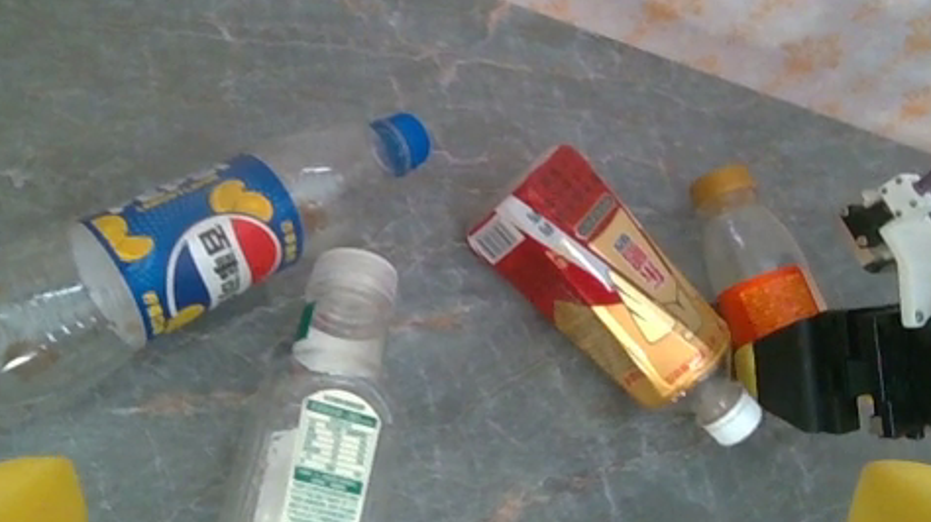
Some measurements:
Operator: Does the gripper move away from the blue-labelled bottle @ (191, 252) when it travels right?
a. Yes
b. No
Robot: a. Yes
Operator: To bring the blue-labelled bottle @ (191, 252) to the red-labelled bottle @ (615, 309), is the motion to the right or to the left in the image?
a. left
b. right
Robot: b. right
